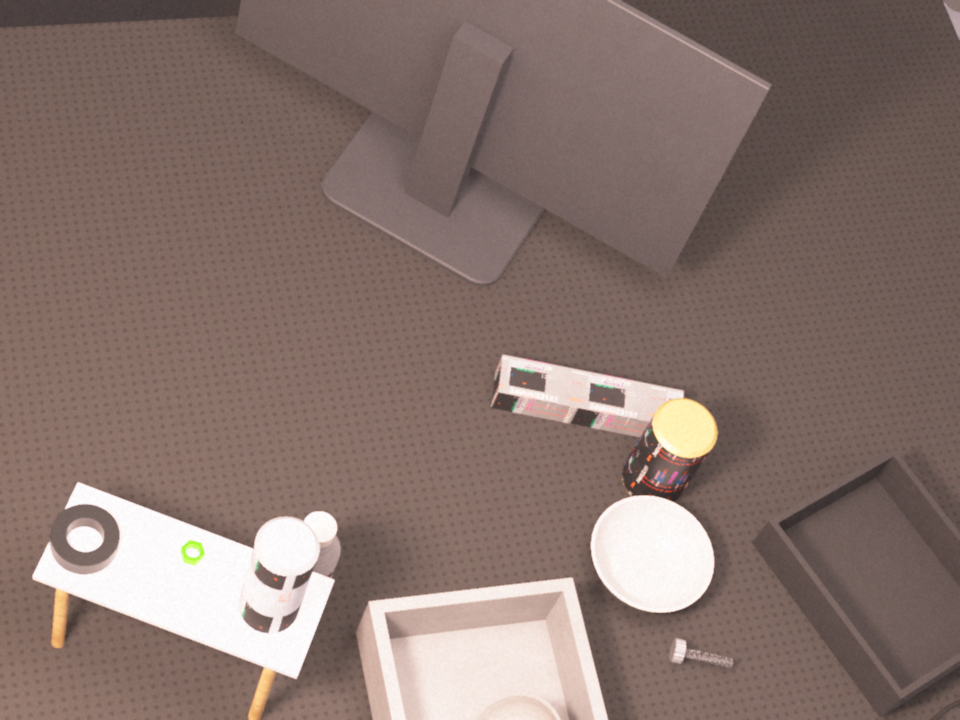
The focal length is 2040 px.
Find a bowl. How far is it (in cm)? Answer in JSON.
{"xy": [652, 554], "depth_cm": 206.0}
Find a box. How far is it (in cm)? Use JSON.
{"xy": [577, 396], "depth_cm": 209.6}
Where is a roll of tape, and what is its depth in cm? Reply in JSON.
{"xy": [83, 558], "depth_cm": 175.0}
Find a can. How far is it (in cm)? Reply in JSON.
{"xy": [278, 574], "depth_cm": 166.1}
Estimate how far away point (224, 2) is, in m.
3.204
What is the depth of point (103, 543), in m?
1.761
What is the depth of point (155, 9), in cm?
316.8
